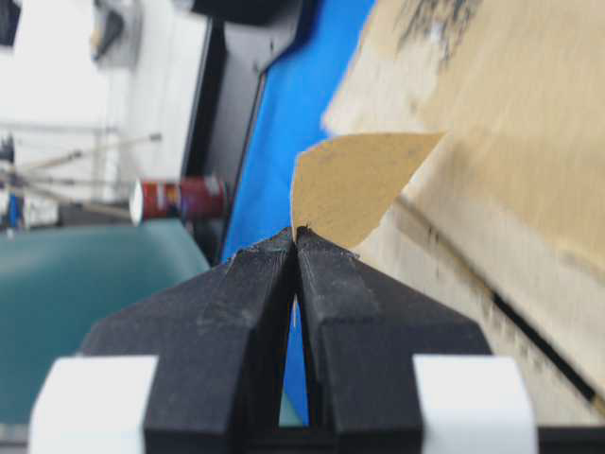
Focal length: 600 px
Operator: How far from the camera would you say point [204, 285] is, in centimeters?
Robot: ~9.6 cm.
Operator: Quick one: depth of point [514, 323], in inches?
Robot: ~6.9 in.
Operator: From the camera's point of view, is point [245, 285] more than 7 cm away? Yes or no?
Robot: Yes.
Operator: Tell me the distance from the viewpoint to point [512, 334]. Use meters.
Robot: ~0.174 m.
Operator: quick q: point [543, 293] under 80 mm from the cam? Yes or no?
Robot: No.
